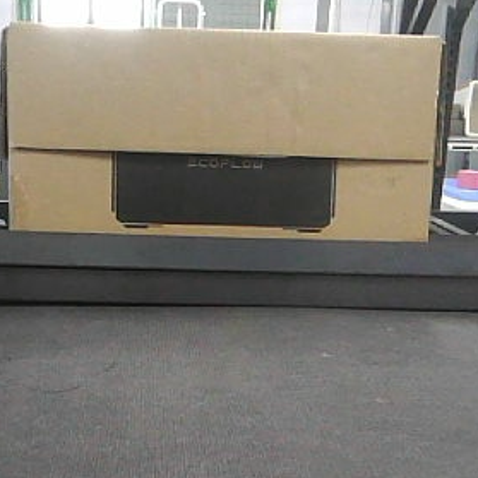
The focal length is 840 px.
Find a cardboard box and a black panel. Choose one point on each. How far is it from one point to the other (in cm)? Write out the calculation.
Cardboard box: pixel (221, 84), depth ~ 86.1 cm
Black panel: pixel (221, 192), depth ~ 87.9 cm
Difference in the image plane ~ 10.6 cm
Depth difference = 87.9 - 86.1 = 1.8 cm
Straight-line distance = sqrt(difference in the image plane**2 + depth difference**2) = sqrt(10.6**2 + 1.8**2) = 10.8 cm
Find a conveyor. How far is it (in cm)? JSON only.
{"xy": [324, 410], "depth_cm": 63.0}
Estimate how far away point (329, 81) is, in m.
0.868
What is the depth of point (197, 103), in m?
0.861
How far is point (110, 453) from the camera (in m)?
0.549
